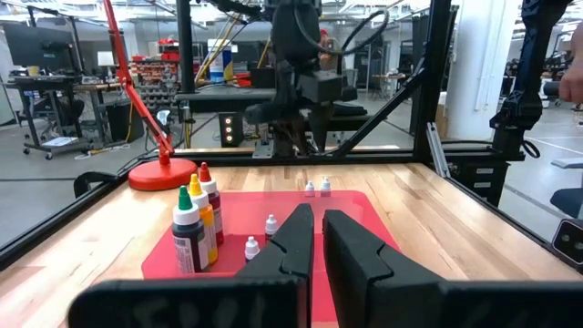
Question: Report the depth difference of point (477, 101) with respect to point (486, 158).
Options: 14.7 meters | 7.8 meters | 4.2 meters | 2.2 meters
Answer: 2.2 meters

Question: Assess if point (137, 19) is at a larger distance from the camera than point (487, 13).
Options: Yes | No
Answer: Yes

Question: What's the depth of point (136, 256) in this frame? Roughly is fine.
Answer: 0.4 meters

Question: Estimate how far from the lens point (102, 141) is.
Options: 4.3 meters | 1.5 meters | 3.0 meters | 2.1 meters
Answer: 3.0 meters

